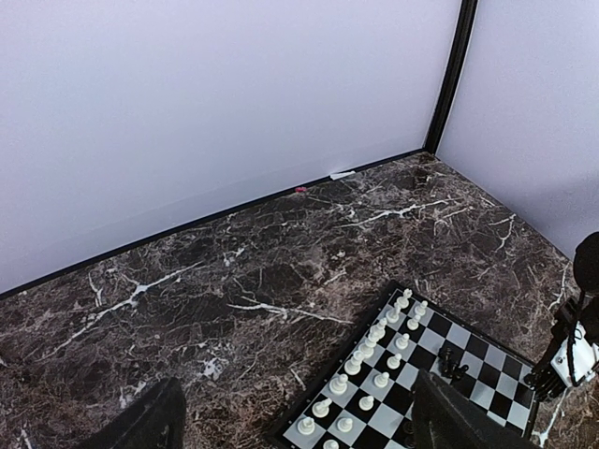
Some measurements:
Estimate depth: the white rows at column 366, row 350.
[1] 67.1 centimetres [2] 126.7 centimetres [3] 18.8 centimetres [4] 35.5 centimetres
4
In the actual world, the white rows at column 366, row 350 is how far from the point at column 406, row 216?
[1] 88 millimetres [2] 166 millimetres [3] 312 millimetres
3
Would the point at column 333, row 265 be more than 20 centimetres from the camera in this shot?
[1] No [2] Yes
2
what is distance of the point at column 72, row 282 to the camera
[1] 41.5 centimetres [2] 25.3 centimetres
1
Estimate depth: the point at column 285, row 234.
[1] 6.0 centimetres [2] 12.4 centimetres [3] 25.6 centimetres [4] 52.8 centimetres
4
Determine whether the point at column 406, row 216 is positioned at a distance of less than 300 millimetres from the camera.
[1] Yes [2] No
2
